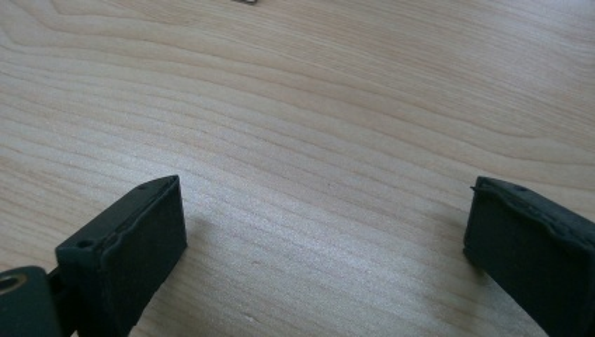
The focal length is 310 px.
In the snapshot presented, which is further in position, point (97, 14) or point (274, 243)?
point (97, 14)

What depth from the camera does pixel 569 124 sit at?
0.116 metres

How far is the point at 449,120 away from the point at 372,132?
0.031 metres

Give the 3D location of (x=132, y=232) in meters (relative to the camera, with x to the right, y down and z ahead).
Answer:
(-0.033, 0.013, 0.061)

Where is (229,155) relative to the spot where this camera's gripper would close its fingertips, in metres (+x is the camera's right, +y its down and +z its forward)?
(-0.034, -0.011, 0.000)

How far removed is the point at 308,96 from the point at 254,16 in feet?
0.180

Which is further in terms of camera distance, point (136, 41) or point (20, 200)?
point (136, 41)

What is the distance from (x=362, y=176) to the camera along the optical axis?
10.8 cm

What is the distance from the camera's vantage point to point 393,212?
0.333 ft

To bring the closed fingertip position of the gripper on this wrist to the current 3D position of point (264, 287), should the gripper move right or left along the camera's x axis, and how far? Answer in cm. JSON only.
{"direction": "left", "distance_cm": 1.9}

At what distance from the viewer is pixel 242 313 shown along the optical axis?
8.9cm

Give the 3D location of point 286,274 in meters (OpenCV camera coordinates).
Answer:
(-0.003, 0.033, 0.093)

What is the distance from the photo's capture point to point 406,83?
0.412 feet

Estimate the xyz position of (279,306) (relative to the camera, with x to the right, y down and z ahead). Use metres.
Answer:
(-0.005, 0.041, 0.089)

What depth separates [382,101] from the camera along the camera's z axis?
12.2 centimetres

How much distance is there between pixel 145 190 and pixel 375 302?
2.79 inches

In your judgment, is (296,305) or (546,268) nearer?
(546,268)

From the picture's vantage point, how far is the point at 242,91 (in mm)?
125

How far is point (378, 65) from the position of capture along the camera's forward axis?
130 mm

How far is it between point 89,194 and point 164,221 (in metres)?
0.052

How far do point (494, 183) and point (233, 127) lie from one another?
0.286 feet

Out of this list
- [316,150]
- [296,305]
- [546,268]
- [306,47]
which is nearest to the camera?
[546,268]

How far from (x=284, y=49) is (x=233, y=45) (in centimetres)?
2.3

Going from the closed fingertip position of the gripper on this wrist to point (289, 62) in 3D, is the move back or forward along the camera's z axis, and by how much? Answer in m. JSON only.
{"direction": "forward", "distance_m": 0.019}

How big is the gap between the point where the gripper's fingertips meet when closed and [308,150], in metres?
0.014

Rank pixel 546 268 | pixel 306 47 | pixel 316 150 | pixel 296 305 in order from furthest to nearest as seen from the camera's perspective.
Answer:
pixel 306 47 → pixel 316 150 → pixel 296 305 → pixel 546 268

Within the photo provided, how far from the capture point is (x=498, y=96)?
0.122m
